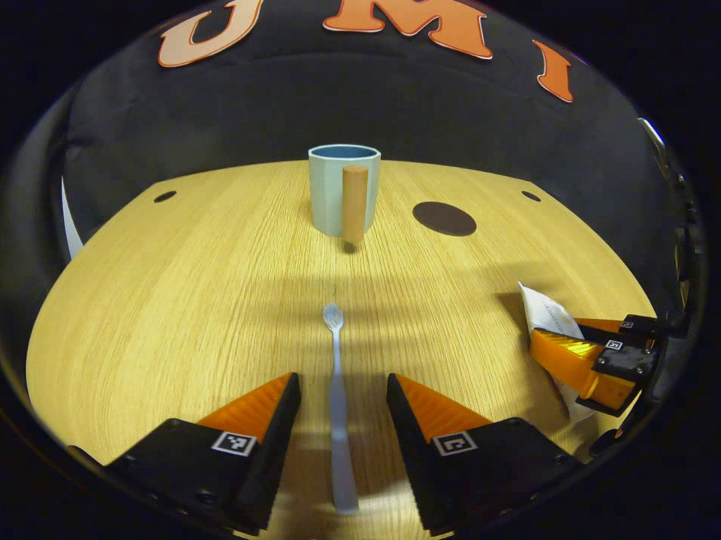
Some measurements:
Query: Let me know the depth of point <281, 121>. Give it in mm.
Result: About 397 mm.
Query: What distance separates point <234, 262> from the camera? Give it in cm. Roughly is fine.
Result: It's roughly 29 cm from the lens.
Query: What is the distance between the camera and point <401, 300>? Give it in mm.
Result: Its depth is about 258 mm.
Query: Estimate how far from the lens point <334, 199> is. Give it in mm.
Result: About 281 mm.
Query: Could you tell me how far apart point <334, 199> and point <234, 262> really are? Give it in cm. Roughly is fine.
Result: Roughly 16 cm.
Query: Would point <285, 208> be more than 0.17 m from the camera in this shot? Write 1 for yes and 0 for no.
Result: 1
